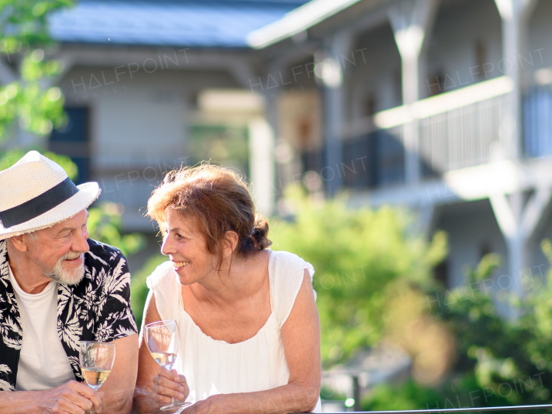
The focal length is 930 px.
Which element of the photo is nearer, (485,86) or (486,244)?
(485,86)

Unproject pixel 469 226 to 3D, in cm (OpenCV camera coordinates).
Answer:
(309, 32, 1495)

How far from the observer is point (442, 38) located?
1564 cm

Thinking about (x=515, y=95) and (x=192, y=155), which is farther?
(x=192, y=155)

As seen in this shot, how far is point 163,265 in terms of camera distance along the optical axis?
3053 millimetres

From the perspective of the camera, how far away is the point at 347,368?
378 inches

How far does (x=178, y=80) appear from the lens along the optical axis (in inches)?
716

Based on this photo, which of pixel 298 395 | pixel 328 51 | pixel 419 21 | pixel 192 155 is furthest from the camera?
pixel 192 155

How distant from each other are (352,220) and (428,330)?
1.88 m

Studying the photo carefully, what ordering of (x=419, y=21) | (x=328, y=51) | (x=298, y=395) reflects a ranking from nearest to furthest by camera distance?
(x=298, y=395) < (x=419, y=21) < (x=328, y=51)

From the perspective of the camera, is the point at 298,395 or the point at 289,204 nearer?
the point at 298,395

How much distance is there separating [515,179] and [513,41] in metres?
1.64

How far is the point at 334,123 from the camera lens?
1621cm

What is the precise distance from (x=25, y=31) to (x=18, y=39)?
153mm

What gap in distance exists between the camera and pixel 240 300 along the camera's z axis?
2.97 metres

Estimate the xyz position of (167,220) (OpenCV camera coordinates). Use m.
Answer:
(-0.33, 0.04, 2.82)

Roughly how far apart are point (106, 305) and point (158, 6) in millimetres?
18955

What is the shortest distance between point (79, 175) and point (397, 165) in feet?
19.3

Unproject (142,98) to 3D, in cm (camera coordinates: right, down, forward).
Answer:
(-258, -211, 1798)

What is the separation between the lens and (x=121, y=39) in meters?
16.5

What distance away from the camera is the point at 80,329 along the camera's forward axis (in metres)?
2.84

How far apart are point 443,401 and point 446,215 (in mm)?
7099

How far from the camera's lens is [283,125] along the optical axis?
868 inches
